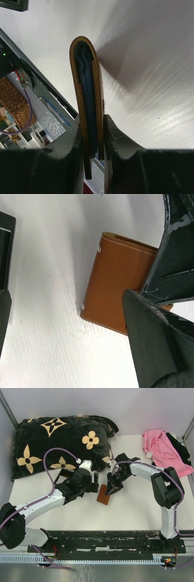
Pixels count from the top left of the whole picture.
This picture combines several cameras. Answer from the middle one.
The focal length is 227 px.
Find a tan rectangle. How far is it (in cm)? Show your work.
Pixel: (115, 281)
Edges: (90, 273), (138, 290)
Span in the image = √((138 - 90)² + (290 - 273)²) = 51 px
Actual span ≈ 4.9 cm
Distance = focal length × actual span / span in the image = 227 × 4.9 / 51 = 21.8 cm
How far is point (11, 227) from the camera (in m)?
0.223
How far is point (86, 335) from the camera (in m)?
0.269
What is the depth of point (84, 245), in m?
0.270
